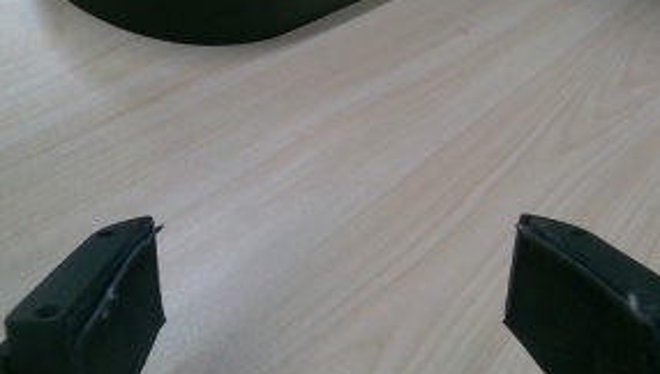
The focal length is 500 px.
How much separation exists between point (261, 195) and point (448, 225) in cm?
7.4

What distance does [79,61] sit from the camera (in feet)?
0.613

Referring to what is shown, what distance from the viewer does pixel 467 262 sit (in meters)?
0.190

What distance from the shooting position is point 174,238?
15.9 centimetres

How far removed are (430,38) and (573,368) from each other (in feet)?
0.687

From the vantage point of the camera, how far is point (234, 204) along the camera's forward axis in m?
0.173

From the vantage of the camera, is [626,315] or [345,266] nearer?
[626,315]

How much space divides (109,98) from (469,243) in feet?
0.480

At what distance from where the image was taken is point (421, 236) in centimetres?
19.0

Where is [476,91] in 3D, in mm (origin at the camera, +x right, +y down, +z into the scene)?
(70, -46, 251)

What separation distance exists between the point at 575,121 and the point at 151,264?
236 mm

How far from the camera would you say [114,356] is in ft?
0.243

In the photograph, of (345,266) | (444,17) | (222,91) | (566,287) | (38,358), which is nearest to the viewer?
(38,358)

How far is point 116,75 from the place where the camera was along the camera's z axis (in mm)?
189

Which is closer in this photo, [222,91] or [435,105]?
[222,91]

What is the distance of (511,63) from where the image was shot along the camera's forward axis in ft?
0.898

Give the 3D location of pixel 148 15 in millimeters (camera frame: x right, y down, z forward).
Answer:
(-72, -68, 195)

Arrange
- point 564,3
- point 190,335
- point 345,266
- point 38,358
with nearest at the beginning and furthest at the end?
point 38,358, point 190,335, point 345,266, point 564,3

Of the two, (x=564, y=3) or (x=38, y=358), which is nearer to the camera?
(x=38, y=358)

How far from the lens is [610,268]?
0.081 meters

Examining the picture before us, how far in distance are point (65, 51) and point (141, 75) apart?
3.0 centimetres

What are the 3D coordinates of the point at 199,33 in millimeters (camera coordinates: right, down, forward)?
(-54, -63, 206)

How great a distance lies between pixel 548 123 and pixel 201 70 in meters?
0.166
